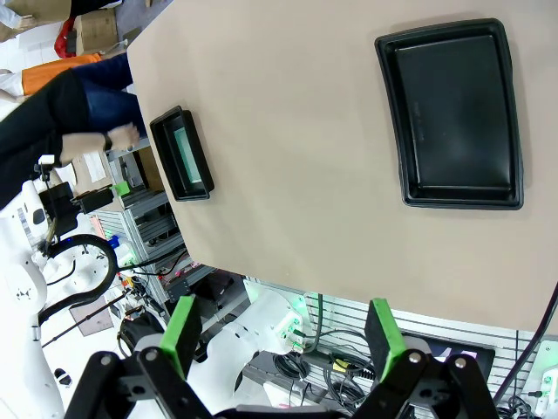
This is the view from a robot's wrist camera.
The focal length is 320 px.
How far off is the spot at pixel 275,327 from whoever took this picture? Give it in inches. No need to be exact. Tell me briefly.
Depth: 31 inches.

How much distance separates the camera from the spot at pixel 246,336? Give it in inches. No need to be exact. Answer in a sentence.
It's about 30 inches away.

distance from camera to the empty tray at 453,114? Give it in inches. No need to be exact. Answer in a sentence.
The empty tray at 453,114 sits about 11 inches away.

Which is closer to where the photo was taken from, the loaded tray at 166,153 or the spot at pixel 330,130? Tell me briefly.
The spot at pixel 330,130, I think.

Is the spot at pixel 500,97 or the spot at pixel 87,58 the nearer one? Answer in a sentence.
The spot at pixel 500,97 is closer.

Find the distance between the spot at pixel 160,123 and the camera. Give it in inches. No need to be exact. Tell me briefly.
25 inches.

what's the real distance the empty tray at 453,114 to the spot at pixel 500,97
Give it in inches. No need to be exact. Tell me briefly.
Roughly 2 inches in a straight line.

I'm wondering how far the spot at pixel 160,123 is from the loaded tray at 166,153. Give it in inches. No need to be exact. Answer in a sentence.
I get 3 inches.

